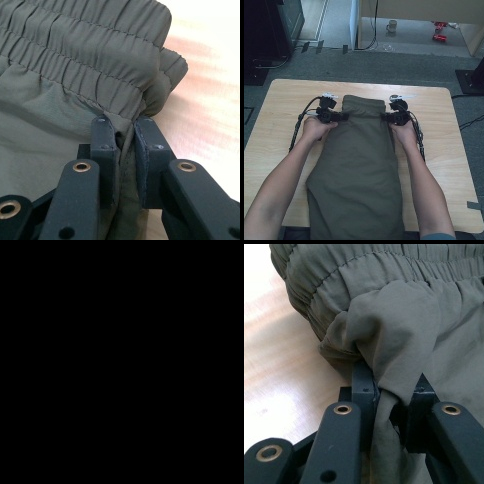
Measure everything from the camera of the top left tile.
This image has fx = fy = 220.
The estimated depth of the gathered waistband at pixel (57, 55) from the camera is 10 cm.
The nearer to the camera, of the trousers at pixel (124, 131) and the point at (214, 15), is the trousers at pixel (124, 131).
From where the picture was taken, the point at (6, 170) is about 10 cm away.
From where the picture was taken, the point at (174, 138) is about 13 cm away.
